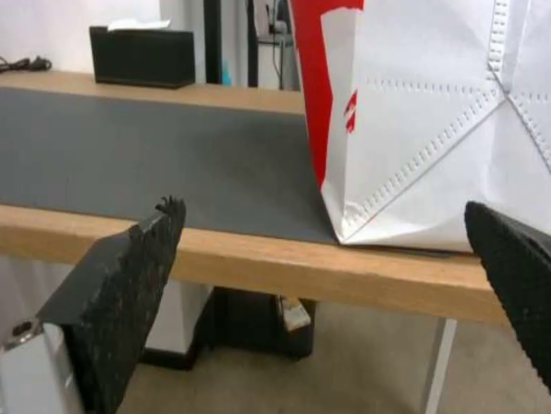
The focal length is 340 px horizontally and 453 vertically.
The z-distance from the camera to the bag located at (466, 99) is 9.5 inches.
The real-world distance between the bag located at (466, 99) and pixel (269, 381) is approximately 43.5 inches.
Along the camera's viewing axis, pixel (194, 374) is 48.3 inches out.
